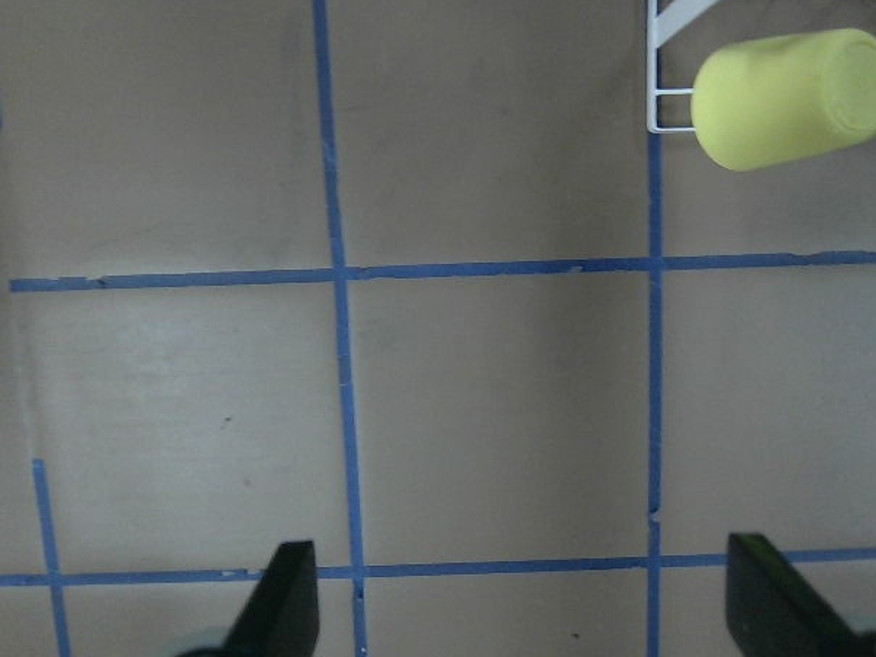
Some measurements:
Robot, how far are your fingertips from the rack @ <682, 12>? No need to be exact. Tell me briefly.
The rack @ <682, 12> is located 37cm from the end effector's fingertips.
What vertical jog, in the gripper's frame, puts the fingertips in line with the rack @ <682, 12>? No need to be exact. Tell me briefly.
The gripper should go 21cm up.
